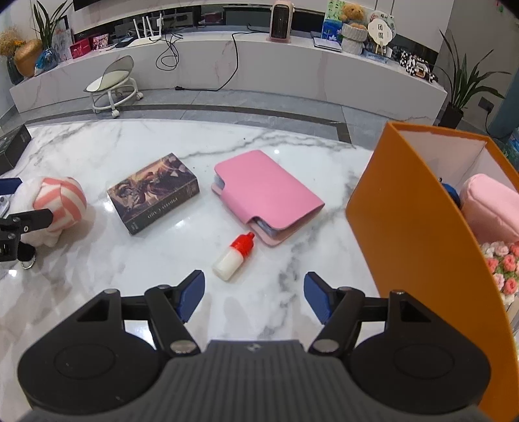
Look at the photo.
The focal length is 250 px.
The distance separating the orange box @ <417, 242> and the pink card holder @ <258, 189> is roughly 6 in.
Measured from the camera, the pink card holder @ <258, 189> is 9 in away.
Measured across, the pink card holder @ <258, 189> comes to 4 in.
